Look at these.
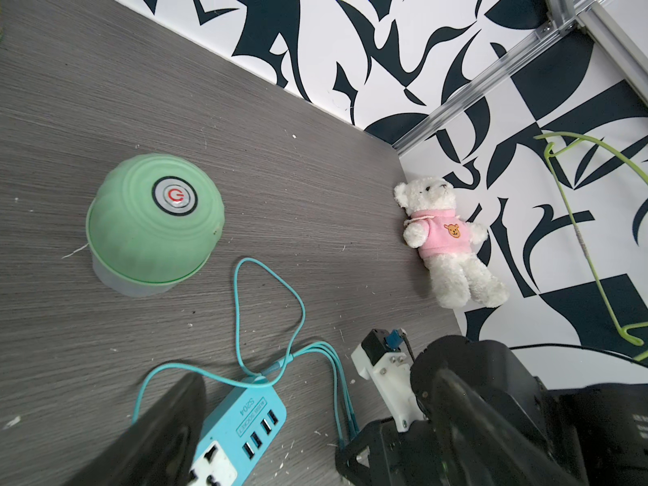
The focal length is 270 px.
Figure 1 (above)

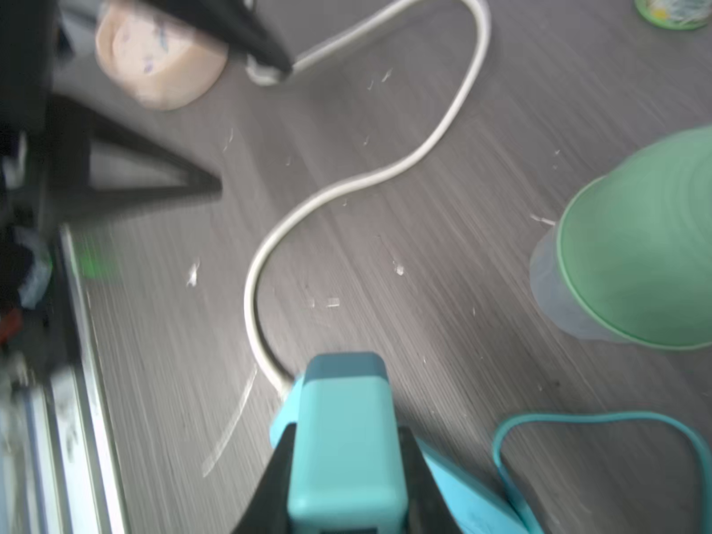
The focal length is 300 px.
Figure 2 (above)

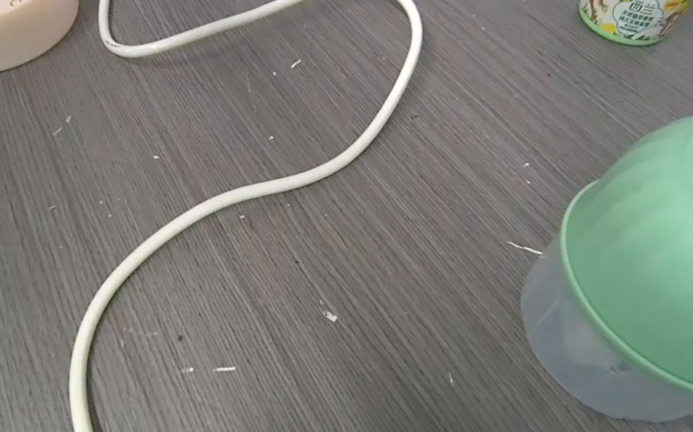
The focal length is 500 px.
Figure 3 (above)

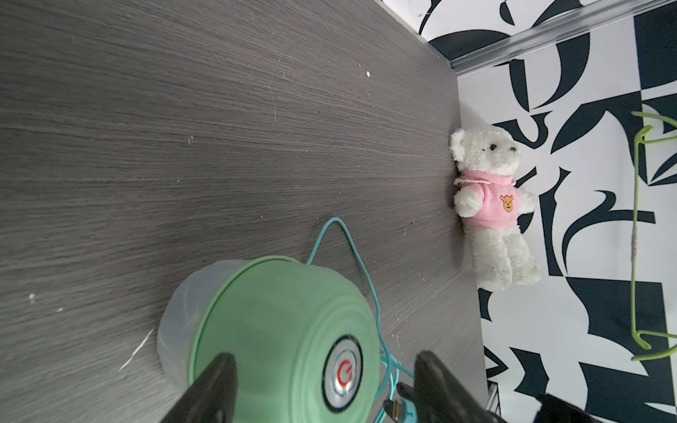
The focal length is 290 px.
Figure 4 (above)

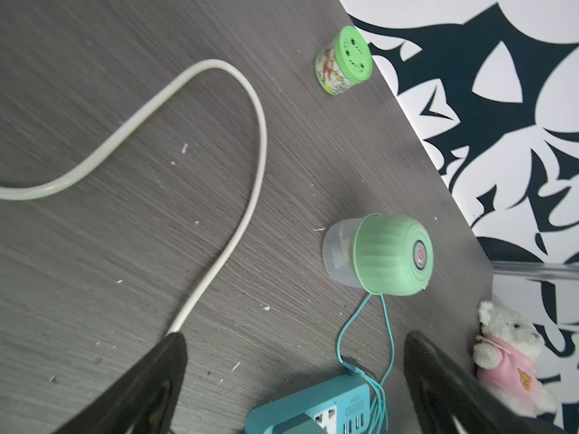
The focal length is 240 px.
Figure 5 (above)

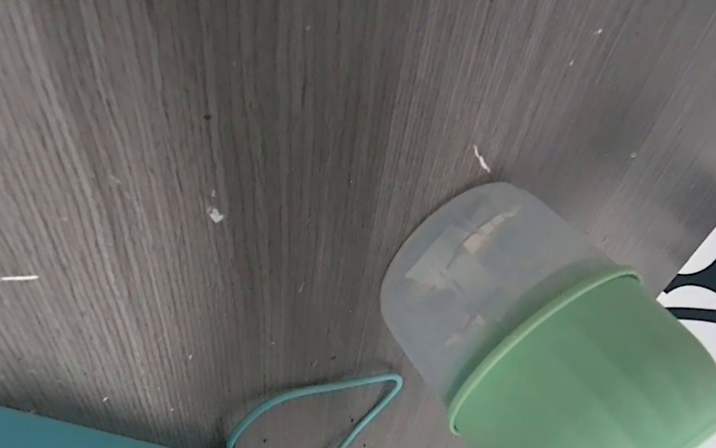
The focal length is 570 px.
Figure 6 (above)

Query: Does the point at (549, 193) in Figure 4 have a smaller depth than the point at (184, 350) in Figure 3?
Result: no
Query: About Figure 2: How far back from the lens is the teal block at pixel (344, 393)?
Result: 0.078 metres
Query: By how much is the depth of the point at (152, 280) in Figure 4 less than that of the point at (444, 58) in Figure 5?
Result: 0.257 metres
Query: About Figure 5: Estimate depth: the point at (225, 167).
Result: 0.251 metres
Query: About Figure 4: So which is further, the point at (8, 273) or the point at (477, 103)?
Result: the point at (477, 103)
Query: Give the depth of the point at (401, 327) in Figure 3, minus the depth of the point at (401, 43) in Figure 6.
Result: 0.085 metres
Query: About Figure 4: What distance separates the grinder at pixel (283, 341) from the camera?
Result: 0.113 metres
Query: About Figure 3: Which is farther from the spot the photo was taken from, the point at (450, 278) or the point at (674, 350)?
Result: the point at (450, 278)
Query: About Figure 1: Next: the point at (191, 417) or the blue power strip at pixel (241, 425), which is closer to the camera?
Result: the point at (191, 417)
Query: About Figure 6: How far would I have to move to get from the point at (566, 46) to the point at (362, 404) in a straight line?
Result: 0.206 metres
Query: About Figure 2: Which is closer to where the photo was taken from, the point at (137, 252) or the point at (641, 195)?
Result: the point at (641, 195)
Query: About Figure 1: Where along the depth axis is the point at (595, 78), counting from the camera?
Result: 0.550 metres
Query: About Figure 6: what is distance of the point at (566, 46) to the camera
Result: 0.224 metres
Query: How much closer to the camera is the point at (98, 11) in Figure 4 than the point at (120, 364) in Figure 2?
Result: 0.097 metres
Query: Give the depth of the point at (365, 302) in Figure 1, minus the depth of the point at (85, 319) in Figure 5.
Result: 0.281 metres
